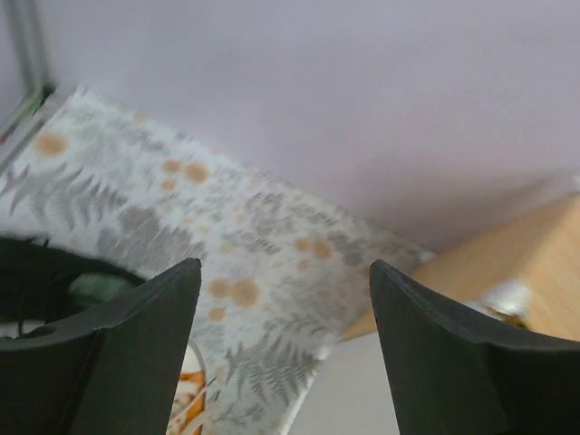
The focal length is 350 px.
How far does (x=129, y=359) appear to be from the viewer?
8.5cm

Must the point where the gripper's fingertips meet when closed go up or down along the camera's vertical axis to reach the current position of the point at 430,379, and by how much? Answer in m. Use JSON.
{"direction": "down", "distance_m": 0.021}

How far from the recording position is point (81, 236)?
481mm

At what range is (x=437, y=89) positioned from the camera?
17.58 inches

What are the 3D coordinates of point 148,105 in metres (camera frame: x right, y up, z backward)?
(-0.239, 0.195, -0.581)

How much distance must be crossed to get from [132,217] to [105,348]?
1.611 feet

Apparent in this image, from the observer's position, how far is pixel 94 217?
19.65 inches

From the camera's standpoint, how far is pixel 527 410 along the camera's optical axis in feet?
0.187

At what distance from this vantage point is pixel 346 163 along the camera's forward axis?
0.597 metres

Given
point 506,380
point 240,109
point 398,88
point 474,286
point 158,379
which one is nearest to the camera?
point 506,380

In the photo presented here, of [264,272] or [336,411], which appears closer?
[336,411]

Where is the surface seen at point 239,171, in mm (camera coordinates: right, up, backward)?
(-95, 92, -640)

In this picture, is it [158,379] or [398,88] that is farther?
[398,88]

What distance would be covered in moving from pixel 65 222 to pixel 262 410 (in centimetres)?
37.5

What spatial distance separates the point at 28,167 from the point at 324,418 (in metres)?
0.520

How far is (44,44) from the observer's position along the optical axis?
51.5 centimetres

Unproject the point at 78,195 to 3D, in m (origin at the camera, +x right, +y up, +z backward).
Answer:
(-0.307, 0.039, -0.502)

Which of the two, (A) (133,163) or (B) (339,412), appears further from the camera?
(A) (133,163)

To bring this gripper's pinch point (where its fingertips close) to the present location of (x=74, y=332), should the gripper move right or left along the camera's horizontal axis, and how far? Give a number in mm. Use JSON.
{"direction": "left", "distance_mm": 42}

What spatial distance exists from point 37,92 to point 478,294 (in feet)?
2.259

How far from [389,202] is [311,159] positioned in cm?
17.3

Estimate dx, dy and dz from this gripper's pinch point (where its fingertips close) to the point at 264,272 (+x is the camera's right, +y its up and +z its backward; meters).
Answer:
(-0.042, -0.062, -0.427)

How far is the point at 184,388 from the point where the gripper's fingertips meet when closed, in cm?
33.2

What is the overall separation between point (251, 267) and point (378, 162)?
0.882ft

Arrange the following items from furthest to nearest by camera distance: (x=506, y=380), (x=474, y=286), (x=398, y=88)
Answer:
(x=398, y=88) > (x=474, y=286) > (x=506, y=380)

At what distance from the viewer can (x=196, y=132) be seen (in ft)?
2.015

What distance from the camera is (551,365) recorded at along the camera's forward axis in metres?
0.048
